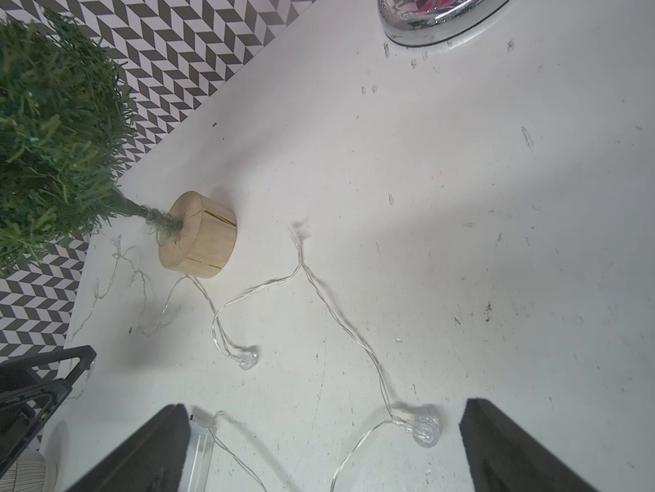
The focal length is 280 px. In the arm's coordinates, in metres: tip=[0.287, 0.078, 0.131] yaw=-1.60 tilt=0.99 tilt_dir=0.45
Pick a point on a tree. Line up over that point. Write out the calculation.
Tree: pixel (2, 148)
Spot straight below the gripper: (406, 395)
Gap right in the picture ≈ -0.170 m
Gap up in the picture ≈ 0.130 m
Picture right, in the arm's axes = (cos(yaw), sin(yaw)) = (cos(-1.60), sin(-1.60)) = (-0.029, -1.000)
Picture up, in the arm's axes = (-sin(yaw), cos(yaw)) = (1.000, -0.029)
Move = gap right × picture right + gap up × picture up = -0.170 × (-0.029, -1.000) + 0.130 × (1.000, -0.029) = (0.135, 0.166) m
New position = tip + move = (0.287, 0.078) + (0.135, 0.166) = (0.422, 0.244) m
Length of the move = √(0.135² + 0.166²) = 0.214 m
Lined up to begin with (within 0.02 m)? 0.214 ≥ 0.02, so no
